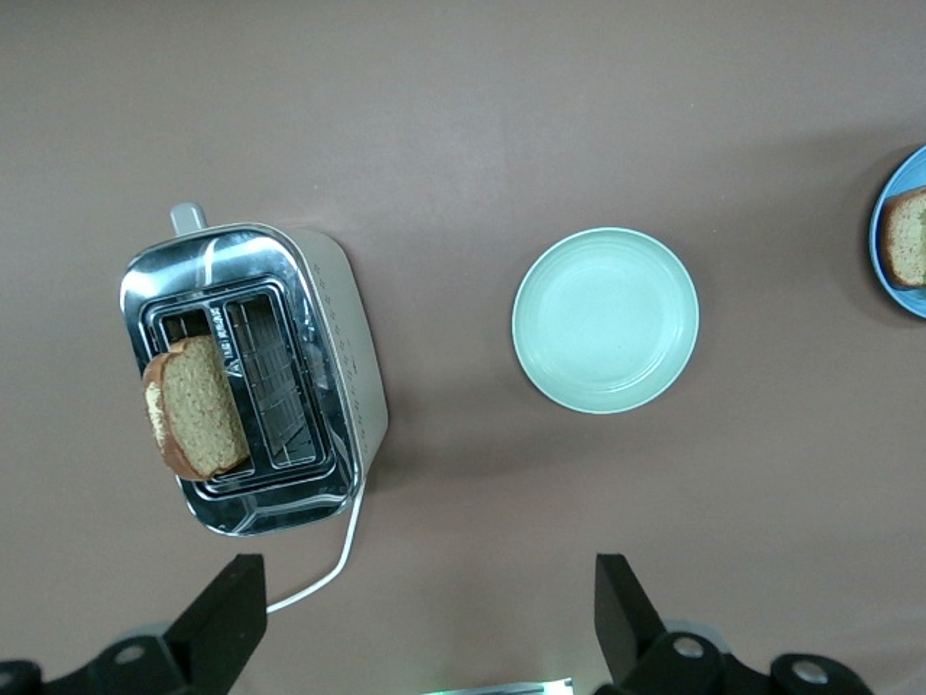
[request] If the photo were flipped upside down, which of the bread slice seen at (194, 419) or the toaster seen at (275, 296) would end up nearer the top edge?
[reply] the bread slice
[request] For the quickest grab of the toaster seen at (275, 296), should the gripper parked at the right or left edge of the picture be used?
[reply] left
